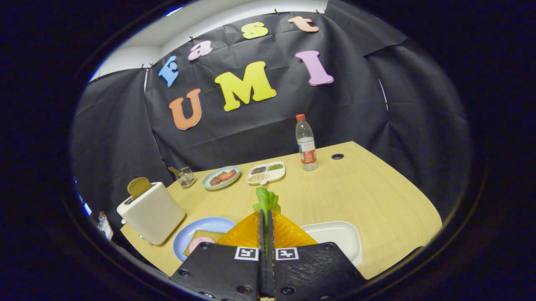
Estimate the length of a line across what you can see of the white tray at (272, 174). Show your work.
True size ≈ 17.1 cm
Opposite edges: (246, 178), (285, 169)
Size in pixels = √((285 - 246)² + (178 - 169)²) = 40 px
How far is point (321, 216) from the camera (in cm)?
26.2
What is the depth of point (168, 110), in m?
0.83
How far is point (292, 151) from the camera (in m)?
0.86
